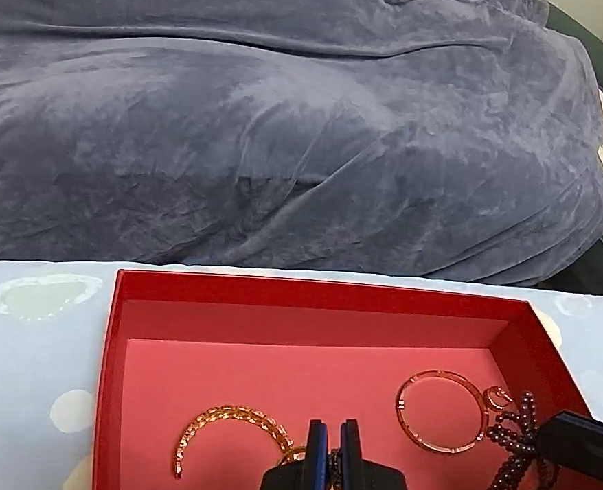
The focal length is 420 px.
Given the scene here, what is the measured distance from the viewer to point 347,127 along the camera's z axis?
0.697 metres

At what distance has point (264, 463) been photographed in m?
0.172

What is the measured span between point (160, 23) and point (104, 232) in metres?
0.520

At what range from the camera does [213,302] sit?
20.0 centimetres

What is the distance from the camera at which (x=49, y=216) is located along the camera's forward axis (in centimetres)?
58.5

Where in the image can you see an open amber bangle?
(229, 412)

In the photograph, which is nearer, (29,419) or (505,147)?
(29,419)

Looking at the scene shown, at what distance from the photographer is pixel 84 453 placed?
153 mm

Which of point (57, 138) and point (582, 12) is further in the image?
point (582, 12)

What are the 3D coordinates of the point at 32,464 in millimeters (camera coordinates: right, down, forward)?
(-122, 89, 140)

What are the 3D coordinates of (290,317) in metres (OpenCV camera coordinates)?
(-0.006, 0.037, 0.216)

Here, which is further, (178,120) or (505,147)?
(505,147)

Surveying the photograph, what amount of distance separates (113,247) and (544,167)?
0.915 metres

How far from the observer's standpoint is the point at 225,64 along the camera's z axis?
72.6 centimetres

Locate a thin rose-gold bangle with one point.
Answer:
(438, 411)

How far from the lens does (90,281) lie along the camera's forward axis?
0.232m

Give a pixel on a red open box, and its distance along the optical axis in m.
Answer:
(305, 300), 0.211 m

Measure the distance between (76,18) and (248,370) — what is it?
96.1 cm

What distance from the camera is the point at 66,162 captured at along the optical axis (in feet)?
1.806

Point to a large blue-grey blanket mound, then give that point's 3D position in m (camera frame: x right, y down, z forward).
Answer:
(196,82), at (-0.172, -0.270, 0.643)

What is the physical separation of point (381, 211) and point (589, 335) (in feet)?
1.564

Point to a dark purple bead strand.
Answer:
(517,460)
